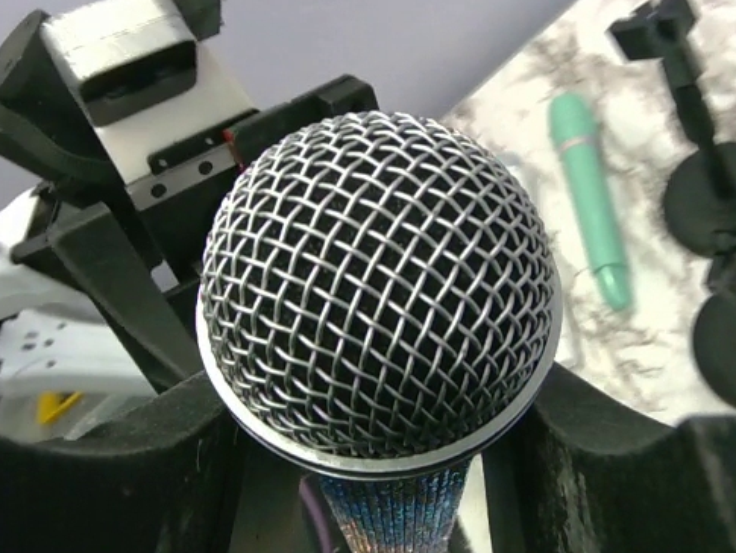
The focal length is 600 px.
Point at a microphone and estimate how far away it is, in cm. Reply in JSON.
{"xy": [380, 297], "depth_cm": 7.0}
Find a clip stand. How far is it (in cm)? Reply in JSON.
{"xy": [713, 187], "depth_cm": 48.4}
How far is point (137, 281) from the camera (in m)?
0.210
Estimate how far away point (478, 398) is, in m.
0.076
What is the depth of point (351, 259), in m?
0.071
